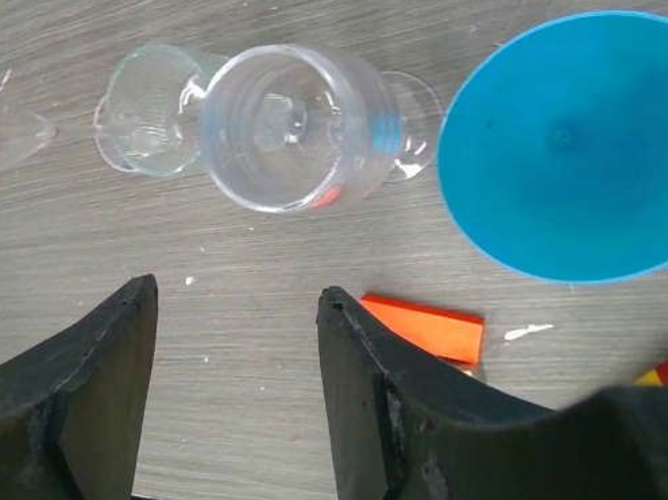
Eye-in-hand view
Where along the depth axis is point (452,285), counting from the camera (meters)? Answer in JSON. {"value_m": 0.375}
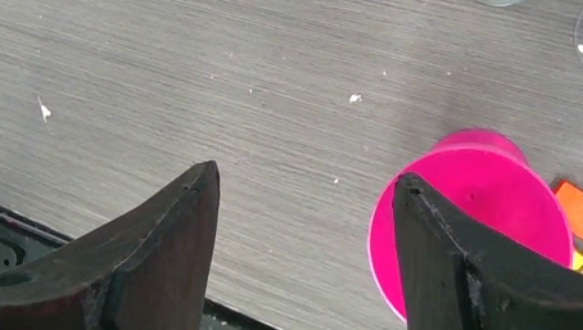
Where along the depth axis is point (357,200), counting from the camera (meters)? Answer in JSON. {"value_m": 0.411}
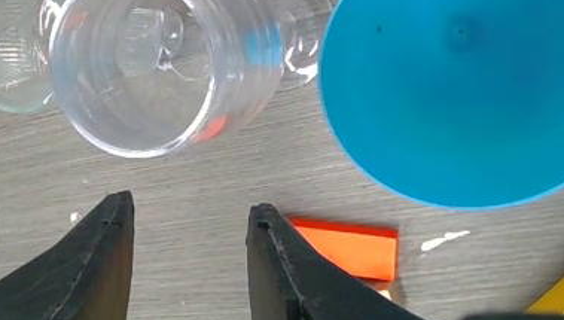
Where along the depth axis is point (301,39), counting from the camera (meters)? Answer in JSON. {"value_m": 0.356}
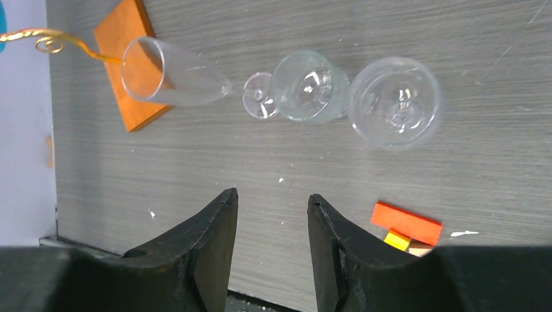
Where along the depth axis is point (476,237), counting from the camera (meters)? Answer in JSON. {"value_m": 0.333}
